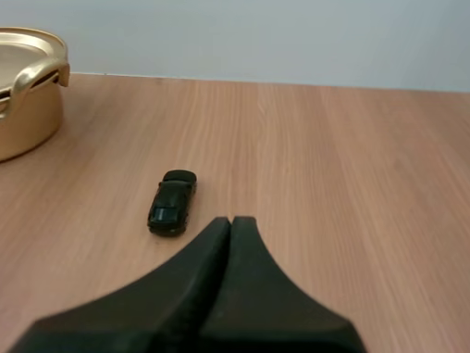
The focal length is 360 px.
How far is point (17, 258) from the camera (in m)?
0.242
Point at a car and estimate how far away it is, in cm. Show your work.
Pixel: (171, 203)
Endpoints: (154, 198), (189, 207)
Size in pixels = √((189 - 154)² + (207 - 198)²) = 36 px
Physical size ≈ 2.7 cm
Depth = focal length × physical size / size in pixels = 360 × 2.7 / 36 = 27.0 cm
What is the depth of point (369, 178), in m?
0.338
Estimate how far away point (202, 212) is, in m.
0.288
